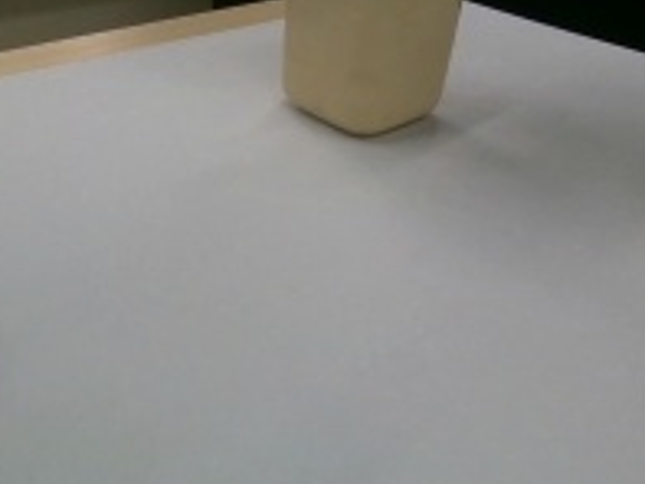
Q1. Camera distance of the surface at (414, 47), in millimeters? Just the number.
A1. 402

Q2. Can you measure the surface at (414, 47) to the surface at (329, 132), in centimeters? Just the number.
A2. 7.0

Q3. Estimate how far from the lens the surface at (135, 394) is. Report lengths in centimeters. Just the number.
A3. 23.8

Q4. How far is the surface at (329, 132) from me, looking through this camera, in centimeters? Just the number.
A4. 42.9

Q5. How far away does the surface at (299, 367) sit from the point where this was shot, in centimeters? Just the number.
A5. 25.9

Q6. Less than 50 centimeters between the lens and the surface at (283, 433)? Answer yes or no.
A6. yes

